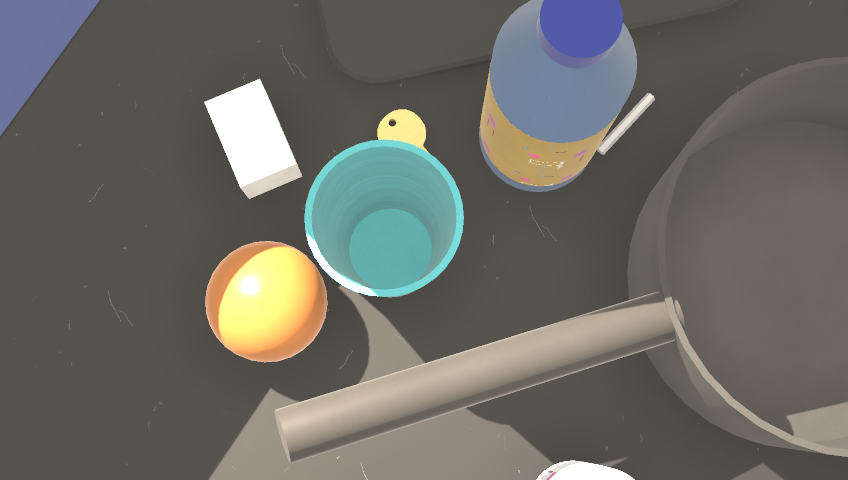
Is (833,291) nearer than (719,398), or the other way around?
(719,398)

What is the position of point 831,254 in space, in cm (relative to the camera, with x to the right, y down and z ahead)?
(20.0, 0.7, 61.3)

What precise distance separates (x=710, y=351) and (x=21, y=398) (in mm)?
336

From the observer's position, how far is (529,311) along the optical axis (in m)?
0.61

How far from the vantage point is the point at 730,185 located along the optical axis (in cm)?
61.8

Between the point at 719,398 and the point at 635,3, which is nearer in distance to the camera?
the point at 719,398

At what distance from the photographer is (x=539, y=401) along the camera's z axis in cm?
60.6

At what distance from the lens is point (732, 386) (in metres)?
0.60

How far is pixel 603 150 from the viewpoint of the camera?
620 mm

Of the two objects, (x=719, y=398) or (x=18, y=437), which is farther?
(x=18, y=437)

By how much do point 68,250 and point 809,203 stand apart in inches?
14.48

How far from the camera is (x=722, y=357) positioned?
0.60 m

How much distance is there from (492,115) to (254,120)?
0.12 m

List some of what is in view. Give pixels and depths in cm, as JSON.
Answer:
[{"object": "cup", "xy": [384, 218], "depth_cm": 61.6}, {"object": "block", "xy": [253, 139], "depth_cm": 59.4}]

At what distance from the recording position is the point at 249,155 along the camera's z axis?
593mm

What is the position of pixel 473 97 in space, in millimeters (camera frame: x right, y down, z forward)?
(25, -72, 629)

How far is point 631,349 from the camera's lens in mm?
517

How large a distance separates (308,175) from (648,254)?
0.18 metres
